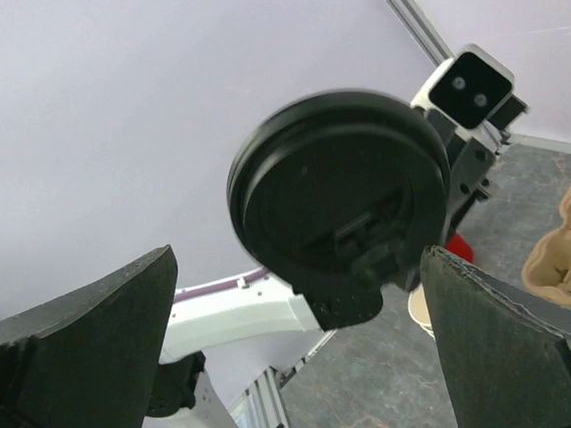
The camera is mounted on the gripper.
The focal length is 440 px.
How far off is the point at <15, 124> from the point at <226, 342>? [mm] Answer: 561 mm or so.
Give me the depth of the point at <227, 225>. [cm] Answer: I'd say 86.0 cm.
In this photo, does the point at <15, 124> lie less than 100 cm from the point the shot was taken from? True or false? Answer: True
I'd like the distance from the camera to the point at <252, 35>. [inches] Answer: Close to 30.2 in.
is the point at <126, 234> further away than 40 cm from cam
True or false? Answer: True
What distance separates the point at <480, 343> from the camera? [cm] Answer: Estimated at 9.9 cm.
